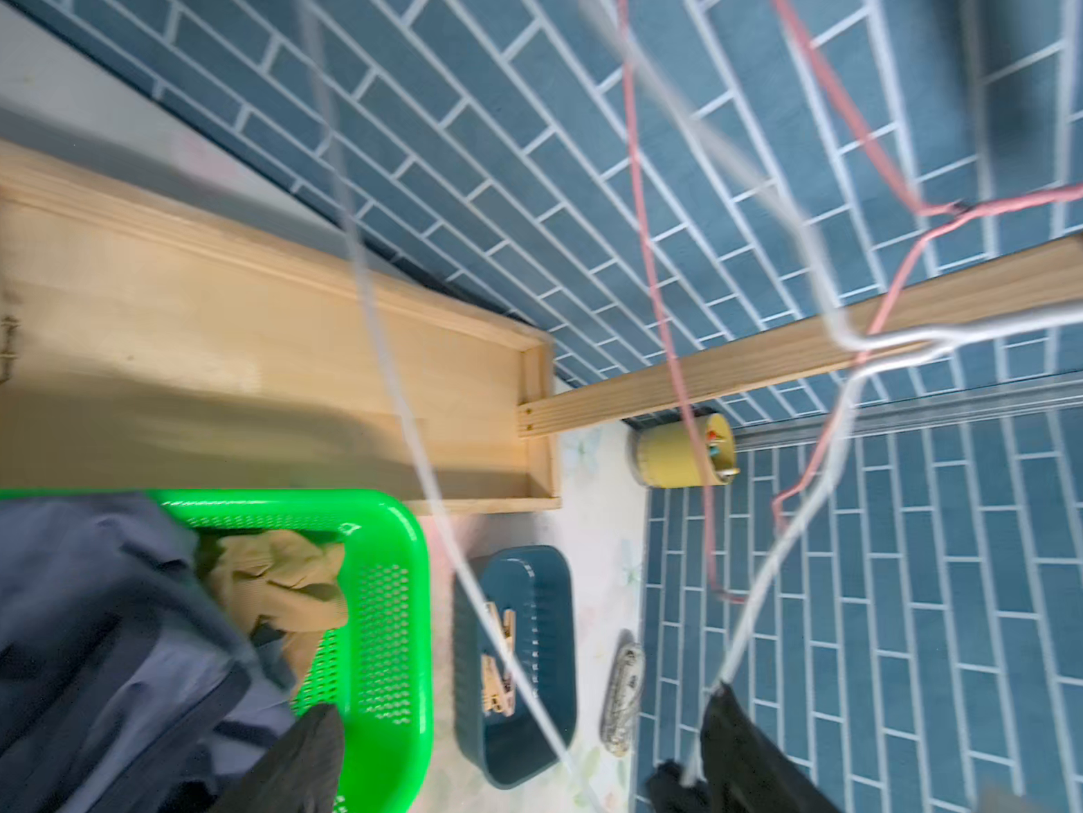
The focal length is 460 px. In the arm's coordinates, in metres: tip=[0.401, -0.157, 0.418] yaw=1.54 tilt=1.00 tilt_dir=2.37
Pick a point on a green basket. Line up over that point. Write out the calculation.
Green basket: at (374, 659)
Going straight down, the gripper lands at: (188, 600)
Gap right in the image ≈ 0.172 m
Gap up in the image ≈ -0.070 m
Image right, in the arm's axes = (cos(yaw), sin(yaw)) = (cos(1.54), sin(1.54)) = (0.031, 1.000)
Image up, in the arm's axes = (-sin(yaw), cos(yaw)) = (-1.000, 0.031)
Move = gap right × image right + gap up × image up = 0.172 × (0.031, 1.000) + (-0.070) × (-1.000, 0.031) = (0.075, 0.170) m
Goal = tip + move = (0.401, -0.157) + (0.075, 0.170) = (0.476, 0.013) m
Length of the move = √(0.075² + 0.170²) = 0.186 m
Lined up to begin with (within 0.02 m)? 0.186 ≥ 0.02, so no
